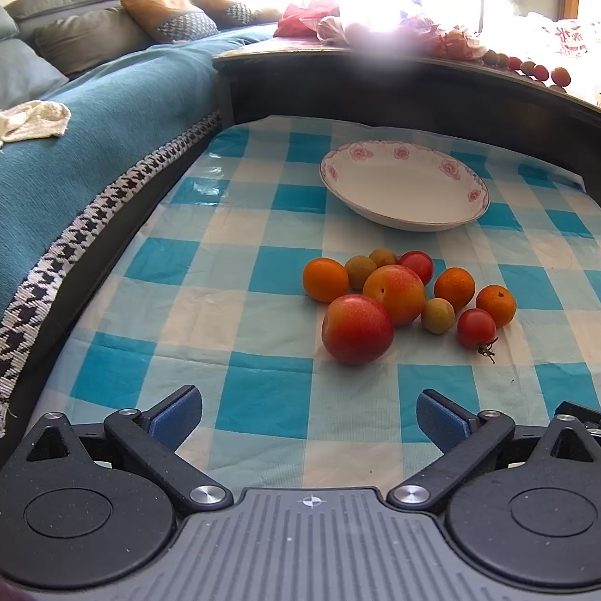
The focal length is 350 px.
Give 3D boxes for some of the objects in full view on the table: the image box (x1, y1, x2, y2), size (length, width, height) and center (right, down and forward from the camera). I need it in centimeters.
- red apple: [321, 294, 394, 365], [4.4, 3.2, 3.9], [3.6, 2.4, 21.6] cm
- small green fruit: [421, 298, 455, 334], [2.3, 2.0, 1.9], [9.9, 1.3, 23.6] cm
- small orange fruit: [475, 285, 516, 328], [3.3, 2.4, 2.2], [15.1, 0.5, 24.0] cm
- small orange fruit: [434, 267, 476, 312], [3.0, 2.5, 2.5], [11.9, -0.7, 25.0] cm

